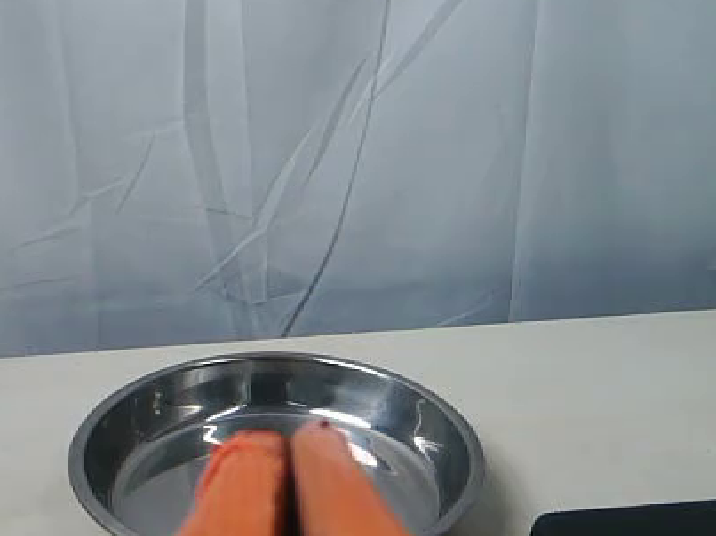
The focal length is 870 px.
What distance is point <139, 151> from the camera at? approx. 65.5 cm
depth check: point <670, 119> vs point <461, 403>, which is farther point <670, 119>
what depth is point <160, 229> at approx. 68.2 cm
